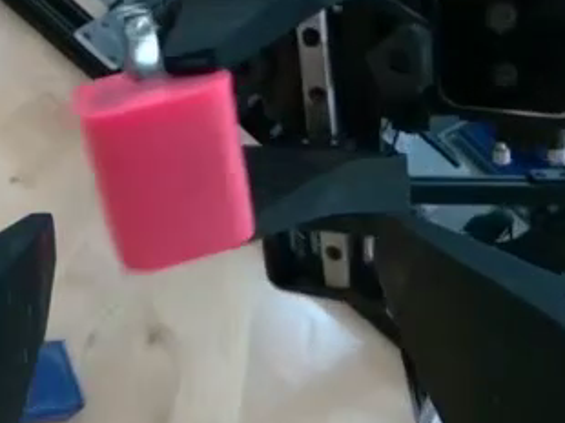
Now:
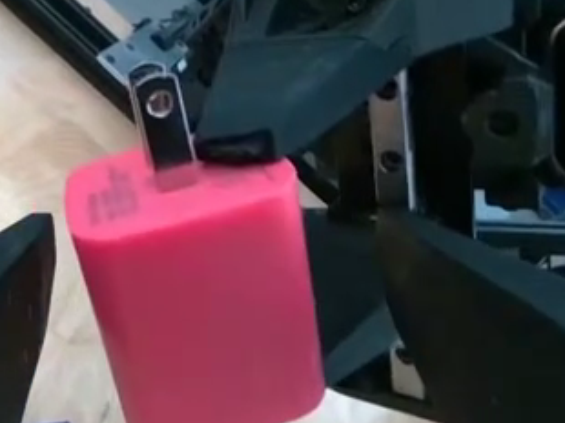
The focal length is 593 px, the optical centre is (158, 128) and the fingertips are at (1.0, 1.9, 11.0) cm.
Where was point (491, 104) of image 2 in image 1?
[389, 47]
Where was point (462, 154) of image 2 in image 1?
[369, 88]
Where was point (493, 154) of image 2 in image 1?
[390, 86]
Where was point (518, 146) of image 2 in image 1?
[409, 79]
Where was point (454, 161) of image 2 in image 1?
[364, 95]
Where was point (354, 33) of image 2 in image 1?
out of view
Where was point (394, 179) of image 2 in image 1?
[319, 109]
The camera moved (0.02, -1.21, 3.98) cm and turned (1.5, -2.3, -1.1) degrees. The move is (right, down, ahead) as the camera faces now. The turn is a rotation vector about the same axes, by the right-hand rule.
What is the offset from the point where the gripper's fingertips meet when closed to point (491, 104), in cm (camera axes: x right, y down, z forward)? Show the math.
Same point in image 1: (389, 47)
Lens distortion: small
Without the rotation = (389, 47) rotated by (-1.5, 2.3, 1.1) degrees = (417, 66)
Disparity in x = 417 − 491 = -74 px
Pixels from centre = 417 − 158 = 259 px
Depth = (focal length × move right − pixels from centre × move ahead) ÷ disparity = (593 × 0.02 − 259 × 3.98) ÷ (-74) = (11.86 − 1030.82) ÷ (-74) = -1018.96 ÷ (-74) = 13.8 cm
Right of the camera = (x − centre x) × depth ÷ focal length = (491 − 158) × 13.8 ÷ 593 = 7.7 cm
Down from the camera = (y − centre y) × depth ÷ focal length = (104 − 128) × 13.8 ÷ 593 = -0.6 cm
From the fingertips = (right, down, depth) − fingertips = (7.7, -0.6, 13.8) − (1.0, 1.9, 11.0) = (6.7, -2.5, 2.8) cm
Is that point where the fingertips would close? no
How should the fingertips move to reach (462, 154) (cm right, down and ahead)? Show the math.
Same point in image 1: (369, 88)
Lens distortion: small
Without the rotation = (369, 88) rotated by (-1.5, 2.3, 1.1) degrees = (397, 107)
Disparity in x = 397 − 462 = -65 px
Pixels from centre = 397 − 158 = 239 px
Depth = (focal length × move right − pixels from centre × move ahead) ÷ disparity = (593 × 0.02 − 239 × 3.98) ÷ (-65) = (11.86 − 951.22) ÷ (-65) = -939.36 ÷ (-65) = 14.5 cm
Right of the camera = (x − centre x) × depth ÷ focal length = (462 − 158) × 14.5 ÷ 593 = 7.4 cm
Down from the camera = (y − centre y) × depth ÷ focal length = (154 − 128) × 14.5 ÷ 593 = 0.6 cm
From the fingertips = (right, down, depth) − fingertips = (7.4, 0.6, 14.5) − (1.0, 1.9, 11.0) = (6.4, -1.3, 3.5) cm
Is that point where the fingertips would close? no
